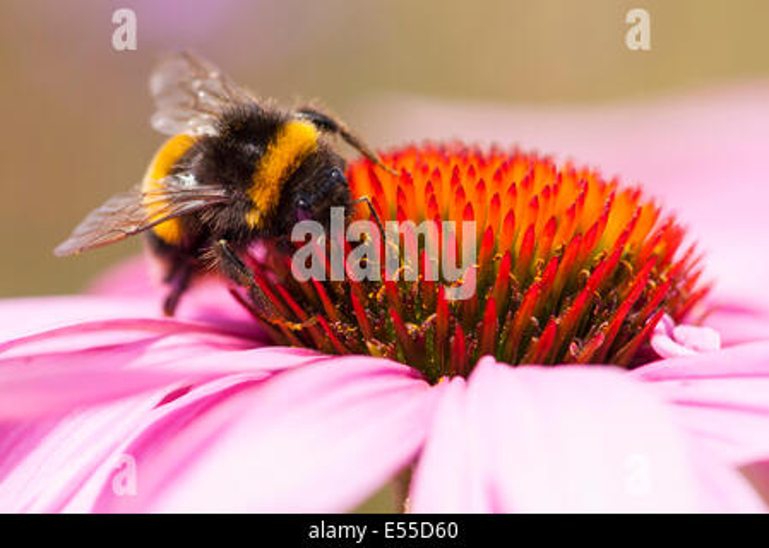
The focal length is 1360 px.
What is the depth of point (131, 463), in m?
0.081
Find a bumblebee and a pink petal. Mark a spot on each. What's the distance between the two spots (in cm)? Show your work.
Bumblebee: at (223, 177), depth ≈ 9.7 cm
Pink petal: at (285, 444), depth ≈ 7.4 cm
Offset across the image ≈ 1.7 cm
Depth offset = 9.7 - 7.4 = 2.3 cm
Straight-line distance = √(offset across the image² + depth offset²) = √(1.7² + 2.3²) = 2.9 cm
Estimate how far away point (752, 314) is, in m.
0.117
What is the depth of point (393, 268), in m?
0.095
